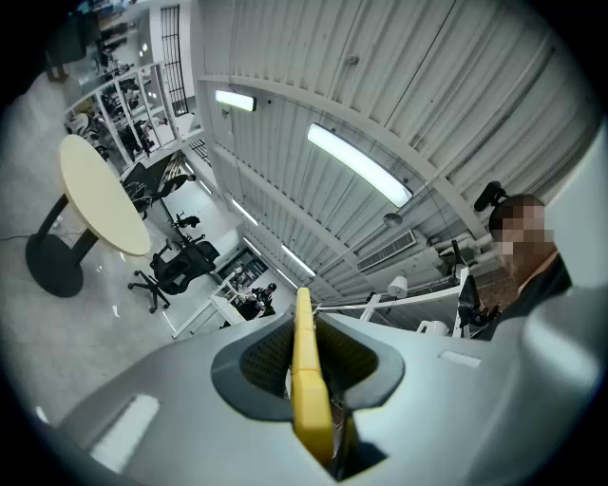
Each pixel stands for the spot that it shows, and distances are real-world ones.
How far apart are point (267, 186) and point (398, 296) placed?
9.733 feet

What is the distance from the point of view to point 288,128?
174.9cm

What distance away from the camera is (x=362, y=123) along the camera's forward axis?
1.034 m

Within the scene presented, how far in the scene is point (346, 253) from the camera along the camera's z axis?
257.1cm

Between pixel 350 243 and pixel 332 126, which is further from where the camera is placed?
pixel 350 243

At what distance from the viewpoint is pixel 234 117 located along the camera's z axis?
7.208 ft

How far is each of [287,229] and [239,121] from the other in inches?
106.71

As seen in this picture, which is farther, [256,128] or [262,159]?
[262,159]

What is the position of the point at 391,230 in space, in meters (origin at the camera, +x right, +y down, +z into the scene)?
(1.205, -0.170, 1.782)

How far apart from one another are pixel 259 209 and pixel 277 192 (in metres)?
1.502

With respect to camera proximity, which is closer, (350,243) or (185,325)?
(185,325)

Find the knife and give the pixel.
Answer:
(309,381)

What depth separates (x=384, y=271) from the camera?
1.910 m

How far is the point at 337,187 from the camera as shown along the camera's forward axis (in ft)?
6.351

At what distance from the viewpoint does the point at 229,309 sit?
163.9 centimetres

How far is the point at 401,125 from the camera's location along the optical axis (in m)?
0.949

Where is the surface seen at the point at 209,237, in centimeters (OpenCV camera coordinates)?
(-348.9, -17.9, 477.0)

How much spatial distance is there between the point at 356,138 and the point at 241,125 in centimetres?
235.2
